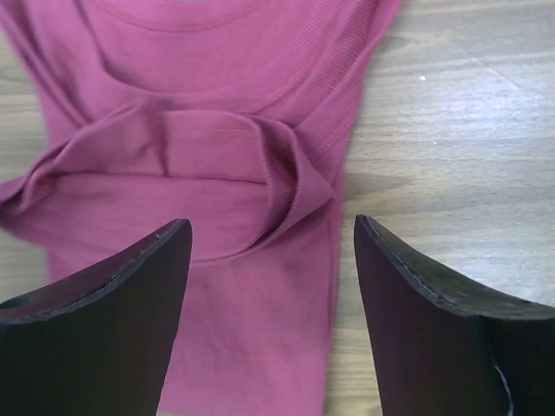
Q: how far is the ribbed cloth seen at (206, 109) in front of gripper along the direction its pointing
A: 9.6 cm
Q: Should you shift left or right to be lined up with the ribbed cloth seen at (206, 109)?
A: left
